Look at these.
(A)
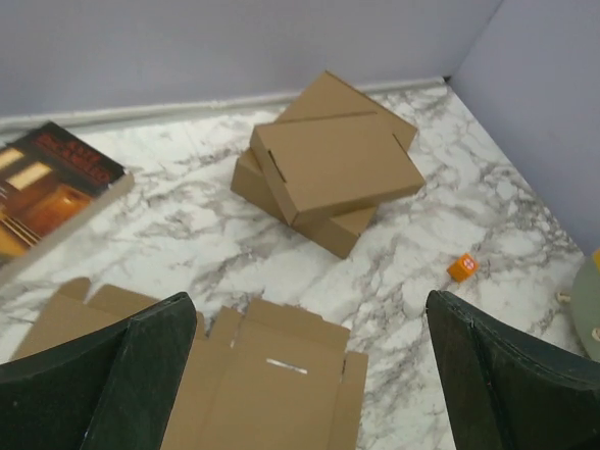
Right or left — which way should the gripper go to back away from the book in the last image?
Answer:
right
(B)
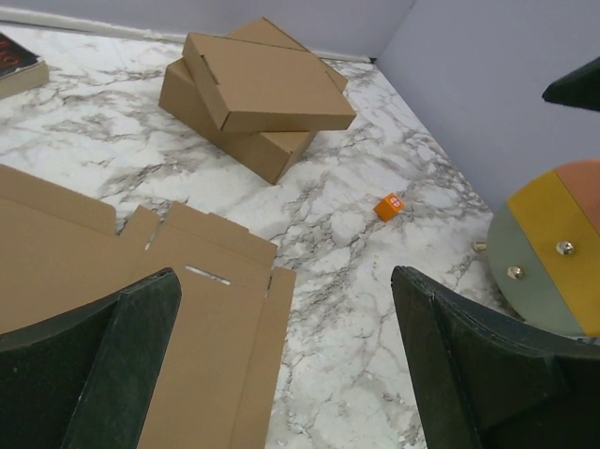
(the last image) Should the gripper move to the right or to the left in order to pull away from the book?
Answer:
right
